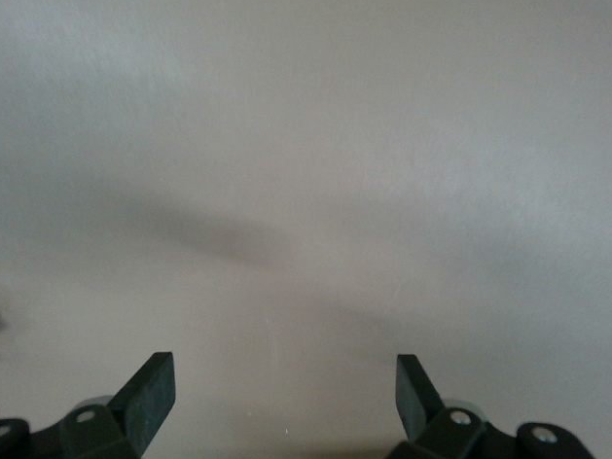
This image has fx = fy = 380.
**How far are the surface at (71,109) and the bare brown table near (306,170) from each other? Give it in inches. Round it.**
About 7 in

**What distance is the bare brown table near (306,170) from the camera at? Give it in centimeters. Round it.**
About 27 cm

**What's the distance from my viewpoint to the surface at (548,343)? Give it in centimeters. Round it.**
About 31 cm

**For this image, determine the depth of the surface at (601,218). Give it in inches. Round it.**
About 11 in

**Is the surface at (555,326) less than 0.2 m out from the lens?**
Nope

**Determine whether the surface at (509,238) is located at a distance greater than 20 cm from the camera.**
Yep

